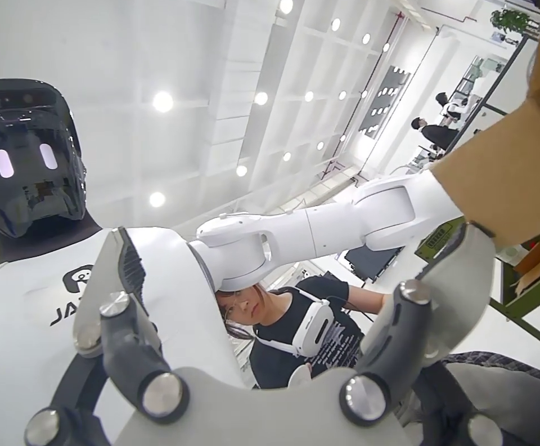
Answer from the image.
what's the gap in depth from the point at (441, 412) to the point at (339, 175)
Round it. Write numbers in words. Six hundred ninety-seven centimetres
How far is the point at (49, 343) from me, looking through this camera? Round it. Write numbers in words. Twenty-three centimetres
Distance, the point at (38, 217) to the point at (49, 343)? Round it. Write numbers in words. Twenty-two centimetres
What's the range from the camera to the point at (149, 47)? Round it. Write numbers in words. Three hundred sixty-three centimetres
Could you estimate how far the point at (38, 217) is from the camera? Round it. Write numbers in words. Thirty-six centimetres
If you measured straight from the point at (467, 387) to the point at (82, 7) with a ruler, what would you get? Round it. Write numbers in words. Four hundred sixty-two centimetres
